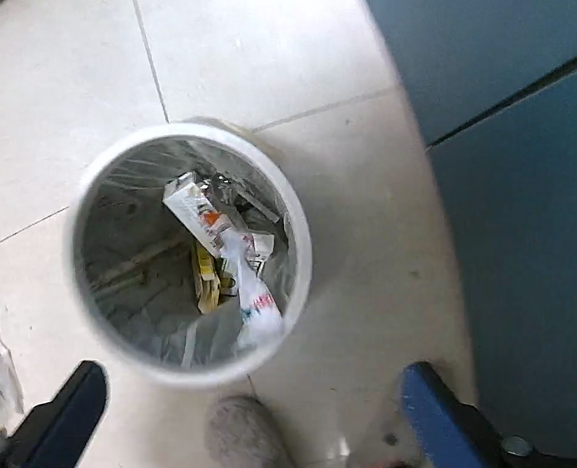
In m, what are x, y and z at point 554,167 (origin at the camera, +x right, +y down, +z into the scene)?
(0.170, -0.045, 0.197)

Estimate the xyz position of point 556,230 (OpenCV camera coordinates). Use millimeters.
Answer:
(183, -6, 212)

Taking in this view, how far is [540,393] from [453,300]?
28.8 centimetres

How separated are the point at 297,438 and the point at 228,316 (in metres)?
0.342

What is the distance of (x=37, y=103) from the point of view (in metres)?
0.602

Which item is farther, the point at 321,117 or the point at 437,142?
the point at 321,117

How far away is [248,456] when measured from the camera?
511 millimetres

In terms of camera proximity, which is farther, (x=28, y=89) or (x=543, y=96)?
(x=28, y=89)

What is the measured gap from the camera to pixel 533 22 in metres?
0.160

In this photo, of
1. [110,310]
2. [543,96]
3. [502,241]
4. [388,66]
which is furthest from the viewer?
[388,66]

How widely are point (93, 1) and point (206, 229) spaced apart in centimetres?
57.6

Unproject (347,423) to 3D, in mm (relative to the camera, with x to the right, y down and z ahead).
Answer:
(108, 321, 589)

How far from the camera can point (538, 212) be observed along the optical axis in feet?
0.769

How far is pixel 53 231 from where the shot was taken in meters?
0.610

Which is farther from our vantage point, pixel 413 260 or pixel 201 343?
pixel 413 260

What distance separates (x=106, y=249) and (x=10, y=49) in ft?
2.086

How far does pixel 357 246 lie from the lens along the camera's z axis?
0.570 metres

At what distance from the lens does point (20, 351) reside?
635mm

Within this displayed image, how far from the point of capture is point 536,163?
21.9 cm

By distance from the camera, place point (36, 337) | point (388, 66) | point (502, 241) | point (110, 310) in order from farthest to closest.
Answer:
point (36, 337) → point (388, 66) → point (110, 310) → point (502, 241)

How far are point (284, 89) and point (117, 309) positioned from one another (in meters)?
0.400

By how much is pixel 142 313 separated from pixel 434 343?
442 millimetres

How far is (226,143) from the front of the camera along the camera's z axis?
0.997 feet
